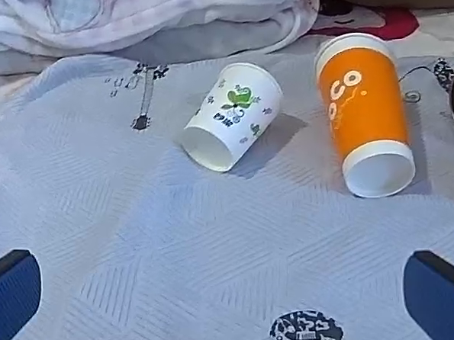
### Test: the white cup located at (240, 104) width greater than 70 millimeters?
nope

### How wide is the tall orange cup located at (355, 66), so I know how far to open the claw (millimetres)?
65 millimeters

### How long is the white cup located at (240, 104) in actual size (millimetres)?
99 millimeters

### Estimate the distance between the camera and the blue cloth located at (194, 287). [millimetres]
396 millimeters

### Need depth of the tall orange cup located at (355, 66) from the camera. [millimetres]
482 millimeters

